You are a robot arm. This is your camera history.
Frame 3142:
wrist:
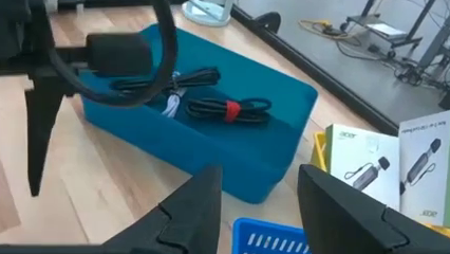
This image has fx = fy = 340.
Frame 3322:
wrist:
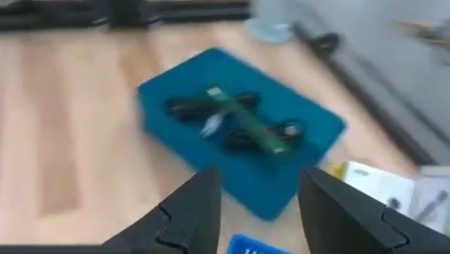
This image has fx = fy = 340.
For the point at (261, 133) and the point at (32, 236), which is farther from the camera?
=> point at (261, 133)
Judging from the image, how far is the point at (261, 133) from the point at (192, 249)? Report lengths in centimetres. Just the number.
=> 44.3
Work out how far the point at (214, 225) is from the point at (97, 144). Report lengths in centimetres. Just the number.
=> 42.2
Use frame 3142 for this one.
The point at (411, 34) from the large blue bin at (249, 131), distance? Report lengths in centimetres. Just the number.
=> 318.3
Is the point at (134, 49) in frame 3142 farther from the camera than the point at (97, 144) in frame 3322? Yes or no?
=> no
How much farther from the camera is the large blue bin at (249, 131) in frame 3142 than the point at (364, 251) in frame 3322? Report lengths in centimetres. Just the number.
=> 39.8
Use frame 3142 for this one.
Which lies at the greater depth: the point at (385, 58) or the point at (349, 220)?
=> point at (385, 58)
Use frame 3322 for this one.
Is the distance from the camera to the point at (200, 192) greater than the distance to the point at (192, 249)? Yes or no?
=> yes
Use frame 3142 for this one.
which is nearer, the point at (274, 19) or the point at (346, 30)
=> point at (274, 19)
